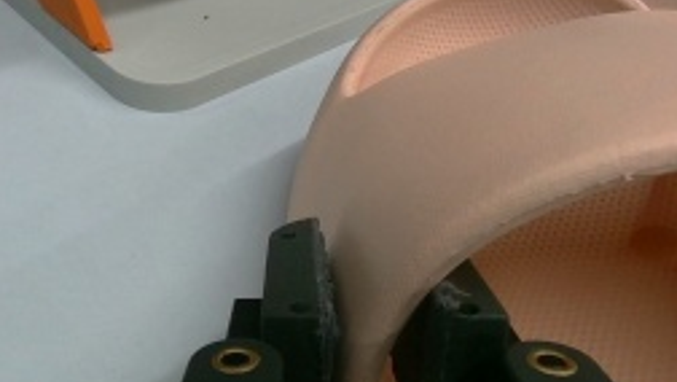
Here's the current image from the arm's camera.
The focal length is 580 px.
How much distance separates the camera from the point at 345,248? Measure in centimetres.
approx. 9.2 centimetres
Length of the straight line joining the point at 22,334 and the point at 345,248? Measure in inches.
approx. 3.7 inches
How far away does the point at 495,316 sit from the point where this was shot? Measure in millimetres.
approx. 72 millimetres
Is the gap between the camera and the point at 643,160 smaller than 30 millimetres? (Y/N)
N
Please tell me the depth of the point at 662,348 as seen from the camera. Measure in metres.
approx. 0.146 metres
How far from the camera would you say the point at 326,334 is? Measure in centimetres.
approx. 7.6 centimetres
